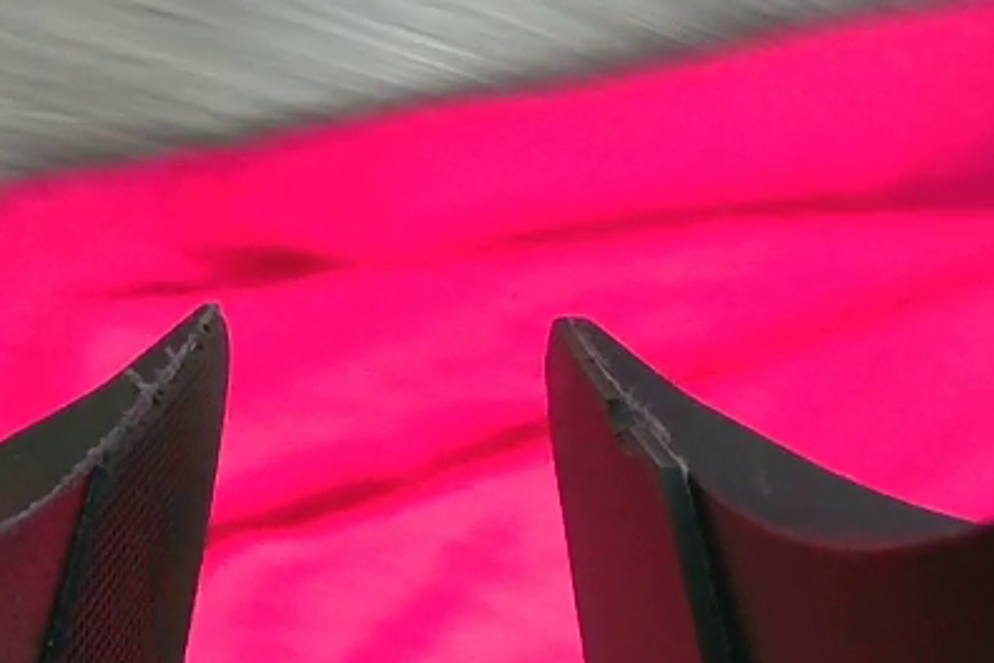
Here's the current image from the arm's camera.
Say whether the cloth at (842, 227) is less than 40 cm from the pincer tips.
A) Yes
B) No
A
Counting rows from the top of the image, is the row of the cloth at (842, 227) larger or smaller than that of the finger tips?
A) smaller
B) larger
A
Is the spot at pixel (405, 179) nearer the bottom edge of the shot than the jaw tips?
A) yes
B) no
B
